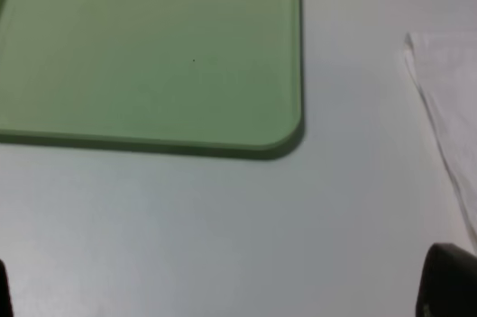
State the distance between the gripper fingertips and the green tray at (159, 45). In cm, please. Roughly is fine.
About 31 cm from the green tray.
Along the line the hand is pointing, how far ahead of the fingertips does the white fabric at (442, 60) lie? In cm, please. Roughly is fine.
The white fabric at (442, 60): 29 cm.
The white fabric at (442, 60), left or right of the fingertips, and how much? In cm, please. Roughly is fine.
My estimate is 18 cm right.
